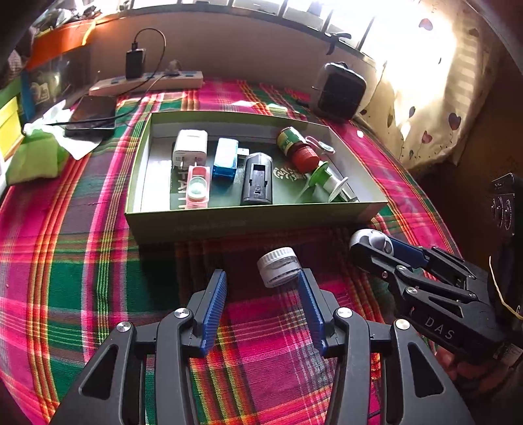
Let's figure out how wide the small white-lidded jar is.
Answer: 2.6 centimetres
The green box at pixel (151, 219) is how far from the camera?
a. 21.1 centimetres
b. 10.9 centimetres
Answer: b. 10.9 centimetres
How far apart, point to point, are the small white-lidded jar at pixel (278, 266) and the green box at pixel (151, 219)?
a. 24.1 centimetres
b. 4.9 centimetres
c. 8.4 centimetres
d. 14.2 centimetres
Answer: c. 8.4 centimetres
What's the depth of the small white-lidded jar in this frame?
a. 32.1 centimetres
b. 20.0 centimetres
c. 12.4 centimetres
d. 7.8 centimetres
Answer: c. 12.4 centimetres
